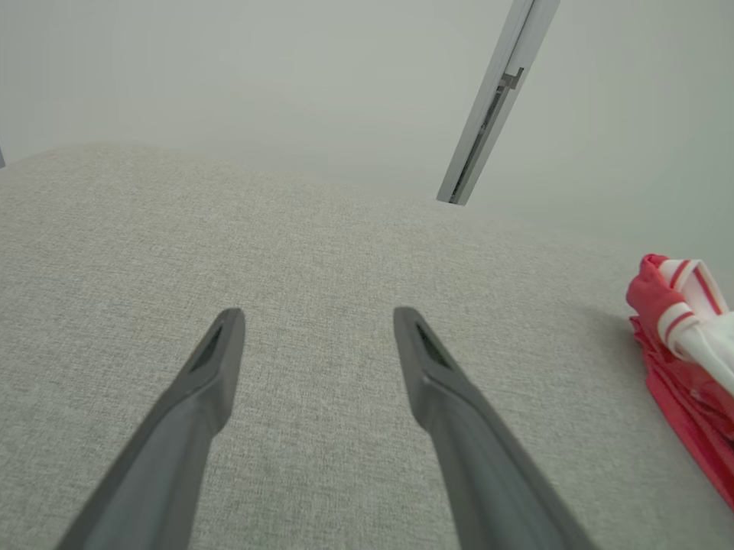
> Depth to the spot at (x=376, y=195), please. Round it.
~0.43m
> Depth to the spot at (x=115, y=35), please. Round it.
~0.63m
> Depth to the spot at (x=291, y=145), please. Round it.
~0.76m
